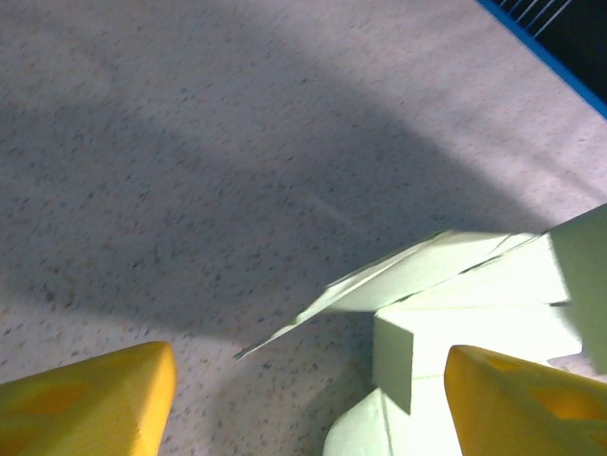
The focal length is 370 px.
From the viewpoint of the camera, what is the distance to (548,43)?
572mm

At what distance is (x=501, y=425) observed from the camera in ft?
0.221

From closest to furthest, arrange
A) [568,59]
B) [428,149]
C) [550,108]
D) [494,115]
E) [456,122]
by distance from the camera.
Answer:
[428,149], [456,122], [494,115], [550,108], [568,59]

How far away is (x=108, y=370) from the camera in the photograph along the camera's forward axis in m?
0.075

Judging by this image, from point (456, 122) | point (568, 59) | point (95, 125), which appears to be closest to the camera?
point (95, 125)

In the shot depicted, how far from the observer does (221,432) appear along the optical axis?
0.187 meters

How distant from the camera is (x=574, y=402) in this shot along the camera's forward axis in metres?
0.068

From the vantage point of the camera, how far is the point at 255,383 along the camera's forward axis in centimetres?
20.3

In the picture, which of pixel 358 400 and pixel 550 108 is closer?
pixel 358 400

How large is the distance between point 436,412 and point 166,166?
0.231 metres

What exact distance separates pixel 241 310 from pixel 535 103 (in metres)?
0.460

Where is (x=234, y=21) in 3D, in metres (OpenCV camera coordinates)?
(-0.063, -0.188, 0.339)

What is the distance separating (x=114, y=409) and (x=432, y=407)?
0.209m

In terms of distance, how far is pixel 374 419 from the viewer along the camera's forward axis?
0.685ft

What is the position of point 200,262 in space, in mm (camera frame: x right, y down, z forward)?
(-62, 21, 224)

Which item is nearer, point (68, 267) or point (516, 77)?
point (68, 267)

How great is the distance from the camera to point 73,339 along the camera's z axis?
184 millimetres

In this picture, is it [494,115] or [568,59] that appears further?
[568,59]

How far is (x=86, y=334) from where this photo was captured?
0.187 m

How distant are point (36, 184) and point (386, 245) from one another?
0.749ft

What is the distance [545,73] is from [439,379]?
0.490m

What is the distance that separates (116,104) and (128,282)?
13.0cm

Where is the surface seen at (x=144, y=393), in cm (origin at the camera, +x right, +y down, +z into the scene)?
(-3.4, 3.5, 7.9)
